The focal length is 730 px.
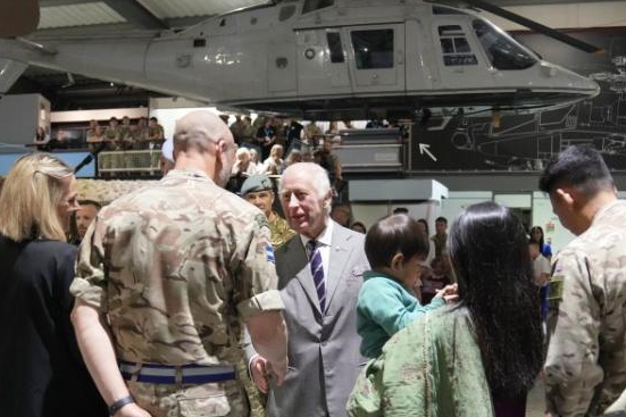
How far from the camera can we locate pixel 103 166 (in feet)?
35.2

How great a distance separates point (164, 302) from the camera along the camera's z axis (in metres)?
1.80

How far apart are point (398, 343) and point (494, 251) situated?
0.98ft

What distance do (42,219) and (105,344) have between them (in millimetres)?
620

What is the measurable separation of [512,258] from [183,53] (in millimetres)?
6797

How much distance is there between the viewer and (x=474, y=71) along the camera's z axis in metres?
7.51

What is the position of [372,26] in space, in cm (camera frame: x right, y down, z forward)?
(58, -177, 736)

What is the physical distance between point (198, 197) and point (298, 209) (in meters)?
0.96

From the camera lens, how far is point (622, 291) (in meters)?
1.78

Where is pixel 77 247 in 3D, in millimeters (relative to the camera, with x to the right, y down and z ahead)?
(-745, 123, 2284)

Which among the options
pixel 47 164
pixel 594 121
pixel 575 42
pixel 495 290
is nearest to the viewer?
pixel 495 290

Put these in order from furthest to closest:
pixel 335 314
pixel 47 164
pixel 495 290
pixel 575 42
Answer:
pixel 575 42 > pixel 335 314 > pixel 47 164 > pixel 495 290

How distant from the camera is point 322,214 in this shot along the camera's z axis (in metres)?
2.82

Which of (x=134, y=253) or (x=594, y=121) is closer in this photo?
(x=134, y=253)

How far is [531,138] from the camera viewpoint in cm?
1247

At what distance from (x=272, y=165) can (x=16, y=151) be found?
6.49m

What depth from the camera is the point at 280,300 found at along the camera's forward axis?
1855mm

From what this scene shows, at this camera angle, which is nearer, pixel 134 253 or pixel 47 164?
pixel 134 253

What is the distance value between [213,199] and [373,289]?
0.58 meters

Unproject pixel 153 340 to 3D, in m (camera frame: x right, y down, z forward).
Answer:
(-0.40, 0.33, 1.79)

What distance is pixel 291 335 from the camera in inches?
108

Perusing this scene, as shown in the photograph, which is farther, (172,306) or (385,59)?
(385,59)

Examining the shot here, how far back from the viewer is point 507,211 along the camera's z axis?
5.43 ft
